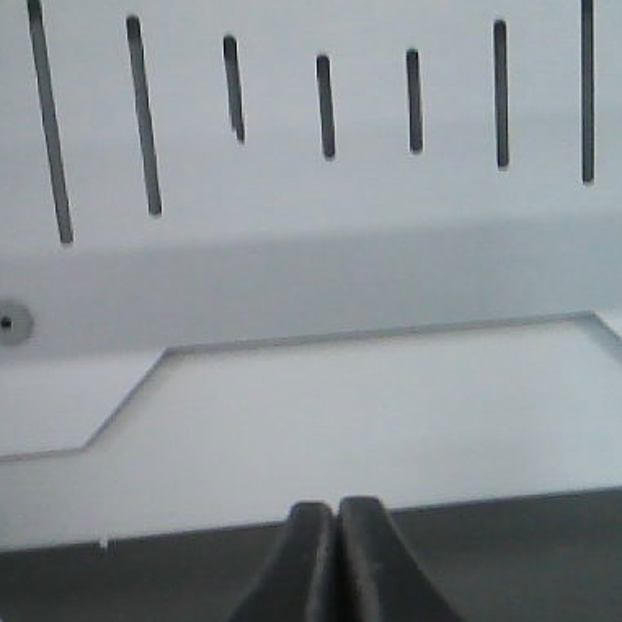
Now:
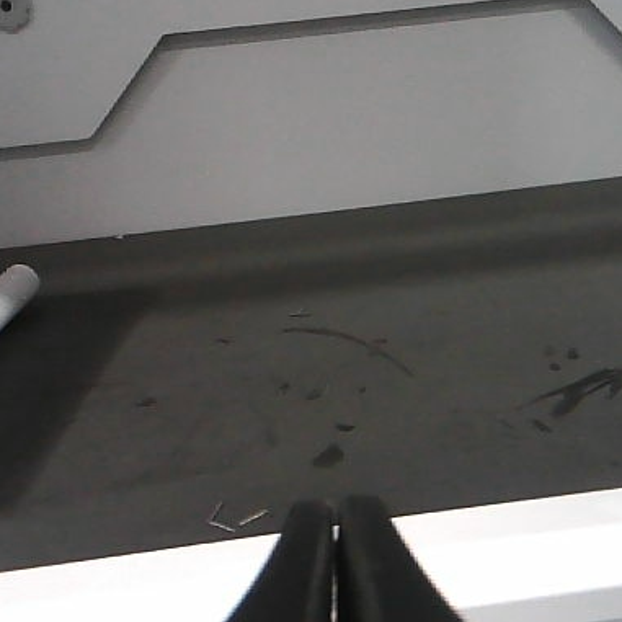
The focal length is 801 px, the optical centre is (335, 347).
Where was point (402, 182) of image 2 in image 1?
[410, 488]
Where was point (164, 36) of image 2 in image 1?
[166, 351]
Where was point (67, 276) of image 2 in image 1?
[40, 615]
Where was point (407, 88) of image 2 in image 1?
[415, 398]
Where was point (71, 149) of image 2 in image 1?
[60, 455]
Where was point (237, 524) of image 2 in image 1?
out of view
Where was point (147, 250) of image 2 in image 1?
[132, 573]
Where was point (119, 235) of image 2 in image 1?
[104, 542]
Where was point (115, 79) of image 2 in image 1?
[112, 390]
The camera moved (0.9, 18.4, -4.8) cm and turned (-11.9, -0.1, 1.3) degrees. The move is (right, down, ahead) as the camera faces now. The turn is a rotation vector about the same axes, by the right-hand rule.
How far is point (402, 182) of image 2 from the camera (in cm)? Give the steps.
In image 1: (410, 488)
Lens distortion: small
Corrected for the turn = (410, 488) rotated by (11.9, 0.1, -1.3) degrees = (412, 318)
Parallax in y = 318 - 182 = 136 px
Pixels from centre = 318 - 347 = -29 px
Depth = (focal length · move down - pixels from centre · move ahead) / parallax = (801 · 18.4 - (-29) · (-4.8)) / 136 = (14738.4 - 139.2) / 136 = 14599.2 / 136 = 107.3 cm
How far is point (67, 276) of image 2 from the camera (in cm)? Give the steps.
In image 1: (40, 615)
Lens distortion: small
Corrected for the turn = (40, 615) rotated by (11.9, 0.1, -1.3) degrees = (59, 446)
Parallax in y = 446 - 276 = 170 px
Pixels from centre = 446 - 347 = 99 px
Depth = (focal length · move down - pixels from centre · move ahead) / parallax = (801 · 18.4 - 99 · (-4.8)) / 170 = (14738.4 - (-475.2)) / 170 = 15213.6 / 170 = 89.5 cm
